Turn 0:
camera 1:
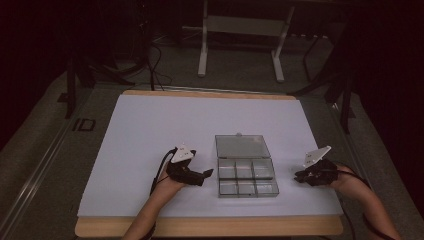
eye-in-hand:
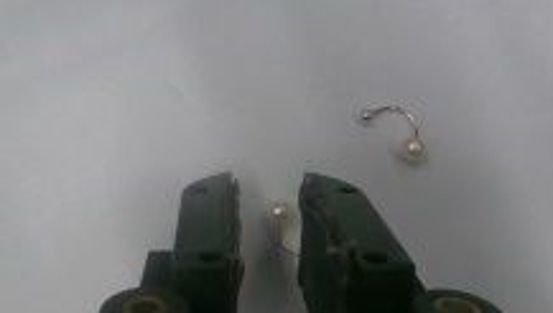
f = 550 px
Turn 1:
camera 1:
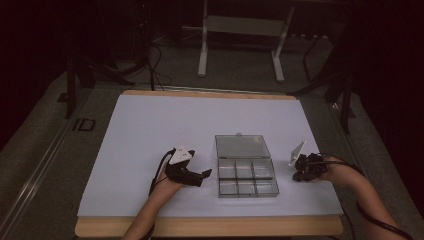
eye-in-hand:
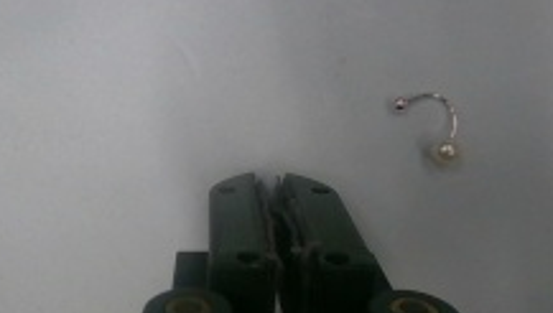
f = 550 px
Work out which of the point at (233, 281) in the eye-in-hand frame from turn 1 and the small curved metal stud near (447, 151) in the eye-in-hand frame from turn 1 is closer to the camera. the point at (233, 281) in the eye-in-hand frame from turn 1
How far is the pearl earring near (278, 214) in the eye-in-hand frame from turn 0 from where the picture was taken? 12.1 cm
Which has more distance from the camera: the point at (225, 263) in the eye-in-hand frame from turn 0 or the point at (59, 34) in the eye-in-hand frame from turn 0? the point at (59, 34) in the eye-in-hand frame from turn 0
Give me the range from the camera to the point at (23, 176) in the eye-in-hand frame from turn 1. 10.2 cm
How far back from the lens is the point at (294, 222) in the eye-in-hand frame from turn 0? 12.1 cm
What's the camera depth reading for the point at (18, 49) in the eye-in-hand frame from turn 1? 9.9 cm
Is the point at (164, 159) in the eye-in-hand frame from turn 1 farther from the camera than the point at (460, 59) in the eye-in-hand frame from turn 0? no
